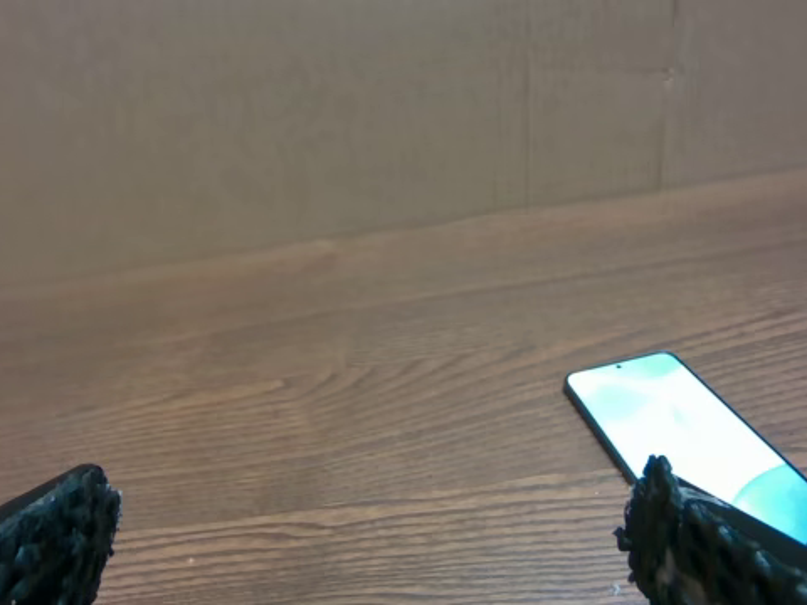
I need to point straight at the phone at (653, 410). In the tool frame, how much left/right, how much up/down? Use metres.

right: 0.160, down: 0.123

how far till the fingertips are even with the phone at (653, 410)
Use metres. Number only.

0.187

